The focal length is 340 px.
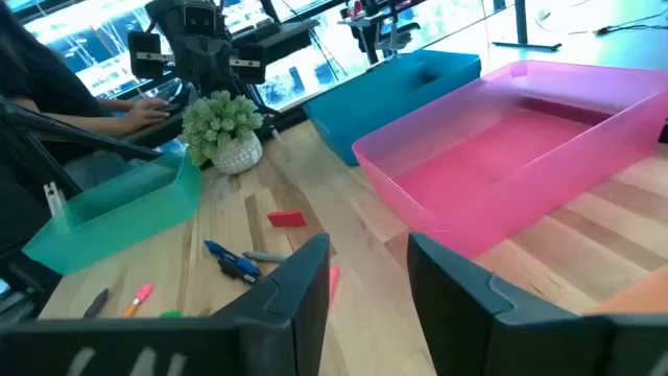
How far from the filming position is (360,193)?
430 mm

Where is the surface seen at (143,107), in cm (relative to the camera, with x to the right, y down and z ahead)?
(-59.8, -24.8, 101.9)

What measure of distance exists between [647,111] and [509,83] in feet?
0.607

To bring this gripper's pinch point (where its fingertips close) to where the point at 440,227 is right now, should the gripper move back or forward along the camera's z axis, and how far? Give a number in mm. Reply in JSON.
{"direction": "forward", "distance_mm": 152}

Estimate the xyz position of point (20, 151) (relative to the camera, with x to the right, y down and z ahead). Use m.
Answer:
(-0.577, -0.066, 0.603)

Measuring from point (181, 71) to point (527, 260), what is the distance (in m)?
0.527

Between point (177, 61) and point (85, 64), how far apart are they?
3547mm

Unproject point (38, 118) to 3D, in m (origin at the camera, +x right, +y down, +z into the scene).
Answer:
(-0.532, -0.124, 0.588)

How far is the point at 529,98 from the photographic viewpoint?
1.459 ft

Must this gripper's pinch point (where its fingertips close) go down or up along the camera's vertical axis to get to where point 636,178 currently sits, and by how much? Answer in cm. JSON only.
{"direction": "up", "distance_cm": 2.8}

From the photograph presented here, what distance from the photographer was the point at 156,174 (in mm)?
669

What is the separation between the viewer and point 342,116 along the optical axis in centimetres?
63.7

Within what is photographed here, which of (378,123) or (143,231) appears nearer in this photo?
(378,123)

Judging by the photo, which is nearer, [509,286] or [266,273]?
[509,286]

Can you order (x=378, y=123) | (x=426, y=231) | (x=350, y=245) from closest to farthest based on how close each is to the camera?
(x=426, y=231) → (x=350, y=245) → (x=378, y=123)

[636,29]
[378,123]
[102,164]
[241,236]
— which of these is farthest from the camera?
[636,29]

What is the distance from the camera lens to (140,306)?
0.394 m

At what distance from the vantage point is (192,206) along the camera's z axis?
1.812 feet

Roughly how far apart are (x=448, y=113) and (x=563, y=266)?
0.240 metres

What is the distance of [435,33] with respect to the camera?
350.0 cm

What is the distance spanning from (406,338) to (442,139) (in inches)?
10.75

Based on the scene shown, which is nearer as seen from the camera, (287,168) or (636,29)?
(287,168)

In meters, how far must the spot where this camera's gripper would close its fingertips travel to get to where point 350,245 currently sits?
0.251

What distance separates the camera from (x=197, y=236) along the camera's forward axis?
48.1 centimetres

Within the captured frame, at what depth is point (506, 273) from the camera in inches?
10.53

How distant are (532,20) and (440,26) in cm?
86.8

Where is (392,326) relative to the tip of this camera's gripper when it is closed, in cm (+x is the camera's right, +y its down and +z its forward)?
(3.0, 8.9, 15.5)
